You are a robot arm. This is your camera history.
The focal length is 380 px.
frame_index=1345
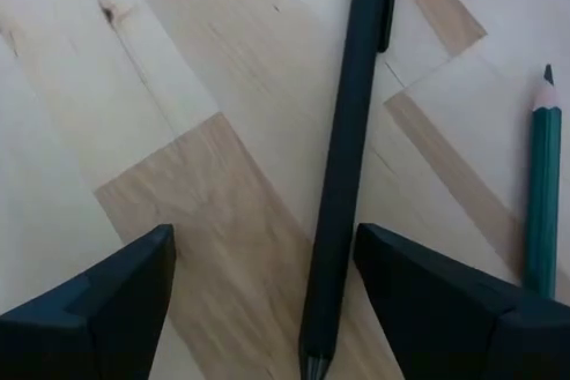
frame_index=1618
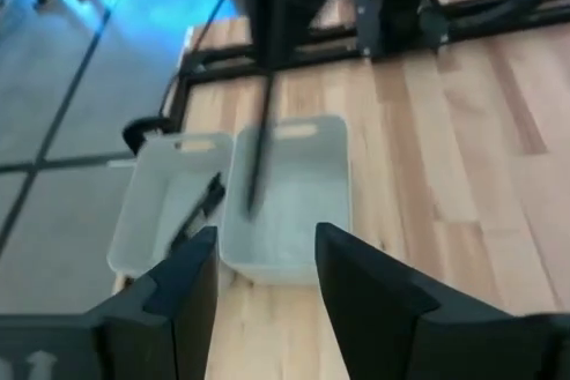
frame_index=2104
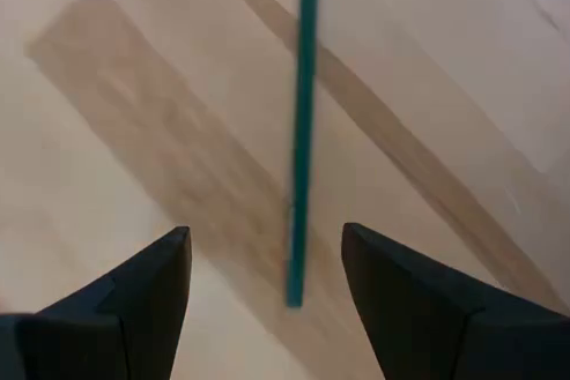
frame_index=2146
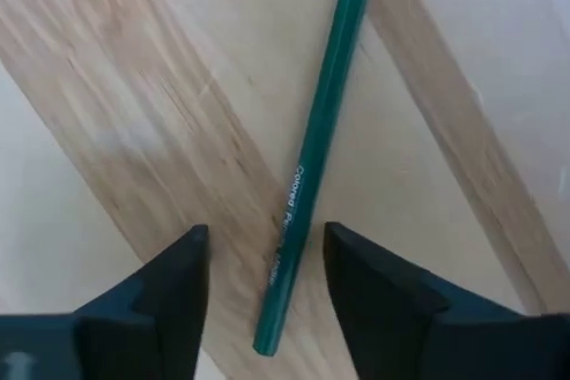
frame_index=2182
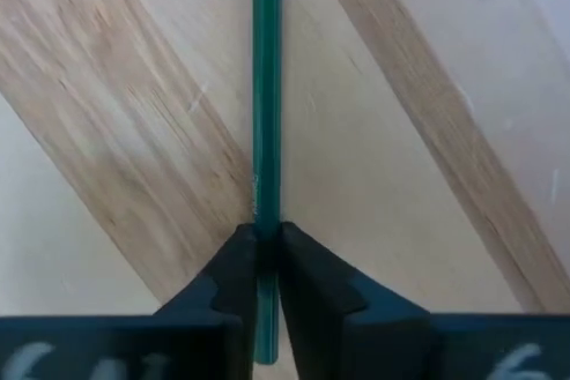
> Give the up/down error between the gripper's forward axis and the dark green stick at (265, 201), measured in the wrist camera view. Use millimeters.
up 17
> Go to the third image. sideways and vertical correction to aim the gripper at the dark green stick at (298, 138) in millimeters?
right 20, up 14
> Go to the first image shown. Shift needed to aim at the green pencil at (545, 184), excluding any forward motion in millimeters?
right 75, up 19
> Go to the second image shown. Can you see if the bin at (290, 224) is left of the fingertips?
Nope
